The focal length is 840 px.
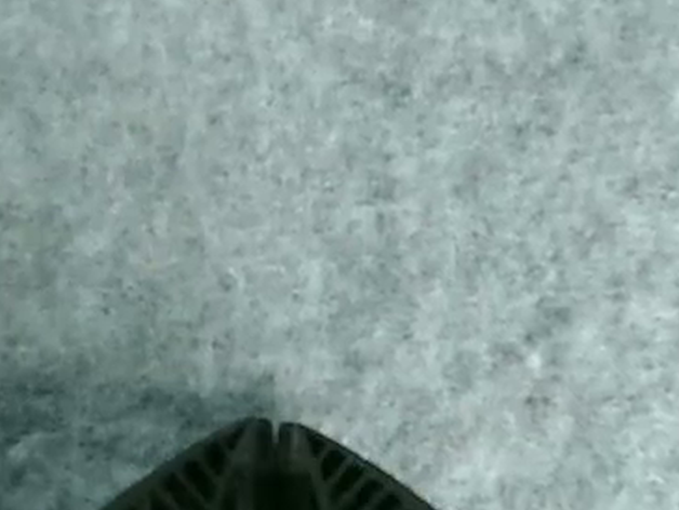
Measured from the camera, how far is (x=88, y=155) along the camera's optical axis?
0.409 feet

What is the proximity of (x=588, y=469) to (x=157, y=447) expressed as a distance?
65mm

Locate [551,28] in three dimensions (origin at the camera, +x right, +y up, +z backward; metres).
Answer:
(0.034, 0.036, -0.136)

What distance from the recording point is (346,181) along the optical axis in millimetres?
129

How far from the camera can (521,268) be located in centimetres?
13.0

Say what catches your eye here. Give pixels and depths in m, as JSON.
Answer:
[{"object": "grey mat", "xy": [458, 112], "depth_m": 0.132}]

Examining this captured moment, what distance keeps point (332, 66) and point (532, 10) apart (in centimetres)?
3.4

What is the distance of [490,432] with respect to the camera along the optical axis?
0.126 m

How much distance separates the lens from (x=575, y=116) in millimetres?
134

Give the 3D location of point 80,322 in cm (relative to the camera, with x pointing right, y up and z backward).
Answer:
(-3.8, -1.0, -12.2)

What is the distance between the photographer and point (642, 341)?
13.0 cm

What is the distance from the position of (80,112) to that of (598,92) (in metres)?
0.080

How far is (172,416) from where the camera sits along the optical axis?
0.121 m

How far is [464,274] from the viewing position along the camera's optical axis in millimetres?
129
